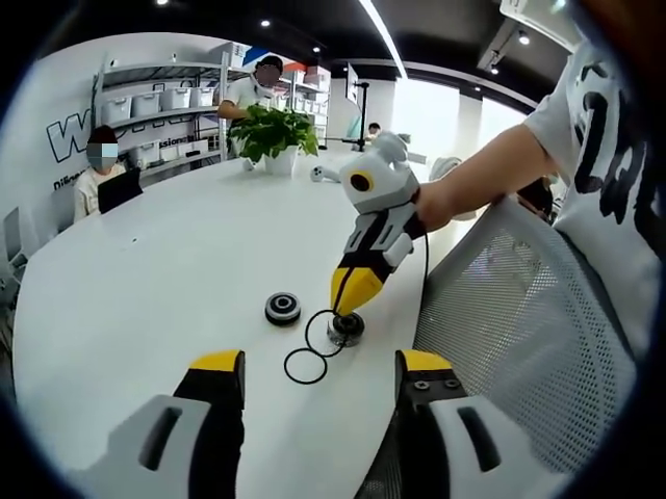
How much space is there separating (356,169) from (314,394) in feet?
0.753

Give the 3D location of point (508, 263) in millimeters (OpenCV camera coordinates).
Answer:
(217, 14, 201)

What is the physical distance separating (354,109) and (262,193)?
518.2 cm

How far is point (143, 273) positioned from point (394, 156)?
1.428 ft

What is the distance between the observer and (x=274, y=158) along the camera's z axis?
811mm

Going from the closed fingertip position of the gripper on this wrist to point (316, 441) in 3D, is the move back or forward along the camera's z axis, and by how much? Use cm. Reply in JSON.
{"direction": "forward", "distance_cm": 2.3}

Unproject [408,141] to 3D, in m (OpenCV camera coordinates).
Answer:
(1.545, -2.143, 3.692)

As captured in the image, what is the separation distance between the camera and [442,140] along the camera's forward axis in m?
4.185

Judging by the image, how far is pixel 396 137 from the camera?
20.4cm

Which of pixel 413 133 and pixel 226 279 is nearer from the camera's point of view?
pixel 226 279

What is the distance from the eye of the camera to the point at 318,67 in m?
3.479

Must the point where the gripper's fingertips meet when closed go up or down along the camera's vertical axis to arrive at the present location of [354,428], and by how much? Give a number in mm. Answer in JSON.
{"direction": "down", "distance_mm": 101}

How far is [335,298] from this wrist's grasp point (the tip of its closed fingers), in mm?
90

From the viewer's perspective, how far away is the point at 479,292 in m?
0.229

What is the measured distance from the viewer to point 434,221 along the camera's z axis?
0.252 meters

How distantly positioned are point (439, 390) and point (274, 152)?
897 millimetres

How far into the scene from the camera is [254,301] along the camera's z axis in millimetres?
278

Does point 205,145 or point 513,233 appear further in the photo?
point 205,145

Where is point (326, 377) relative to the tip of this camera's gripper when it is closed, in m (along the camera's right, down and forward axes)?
(-0.006, 0.069, 0.082)

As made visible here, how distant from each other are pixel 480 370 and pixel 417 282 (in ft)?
0.640

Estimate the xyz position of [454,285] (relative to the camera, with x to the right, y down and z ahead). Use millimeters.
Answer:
(186, 49, 287)

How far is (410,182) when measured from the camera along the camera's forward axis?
21.3cm

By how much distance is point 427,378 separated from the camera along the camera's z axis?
0.075m

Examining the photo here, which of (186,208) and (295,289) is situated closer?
(295,289)

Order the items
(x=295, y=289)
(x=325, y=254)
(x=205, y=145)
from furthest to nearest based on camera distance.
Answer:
(x=205, y=145) > (x=325, y=254) > (x=295, y=289)

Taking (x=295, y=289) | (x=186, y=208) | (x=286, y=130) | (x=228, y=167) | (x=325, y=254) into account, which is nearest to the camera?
(x=295, y=289)

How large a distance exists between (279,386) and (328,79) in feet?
17.197
